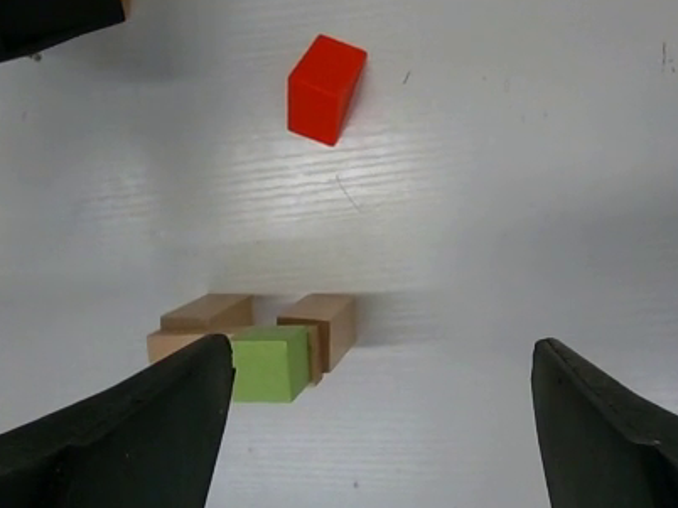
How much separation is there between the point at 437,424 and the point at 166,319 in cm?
14.2

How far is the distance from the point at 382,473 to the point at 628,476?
0.28 m

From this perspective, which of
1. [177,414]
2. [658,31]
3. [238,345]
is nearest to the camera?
[177,414]

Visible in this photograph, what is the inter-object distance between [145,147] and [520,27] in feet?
0.64

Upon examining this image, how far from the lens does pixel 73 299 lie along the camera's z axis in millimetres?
374

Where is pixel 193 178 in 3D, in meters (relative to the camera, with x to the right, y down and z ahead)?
(-0.073, -0.038, 0.346)

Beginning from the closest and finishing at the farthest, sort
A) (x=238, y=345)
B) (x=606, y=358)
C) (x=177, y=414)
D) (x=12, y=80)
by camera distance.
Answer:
(x=177, y=414) → (x=238, y=345) → (x=606, y=358) → (x=12, y=80)

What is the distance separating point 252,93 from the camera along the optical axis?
33.2 cm

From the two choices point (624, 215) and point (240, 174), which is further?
point (240, 174)

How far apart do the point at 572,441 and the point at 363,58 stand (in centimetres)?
24.0

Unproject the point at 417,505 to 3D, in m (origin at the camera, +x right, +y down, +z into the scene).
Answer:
(0.041, 0.132, 0.342)

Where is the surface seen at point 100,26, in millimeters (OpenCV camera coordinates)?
(-102, -98, 297)

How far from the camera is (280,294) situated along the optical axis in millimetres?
344

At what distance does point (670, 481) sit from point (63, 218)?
13.89 inches

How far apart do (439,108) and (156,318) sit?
0.606 ft

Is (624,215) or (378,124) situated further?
(378,124)

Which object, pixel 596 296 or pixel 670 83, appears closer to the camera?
pixel 670 83

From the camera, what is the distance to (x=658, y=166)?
0.948ft

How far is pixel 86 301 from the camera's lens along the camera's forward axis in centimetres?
37.2

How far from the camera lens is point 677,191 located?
0.947 feet

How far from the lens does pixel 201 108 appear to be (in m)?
0.34

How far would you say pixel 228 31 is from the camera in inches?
12.99

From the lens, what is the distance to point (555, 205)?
0.30 meters
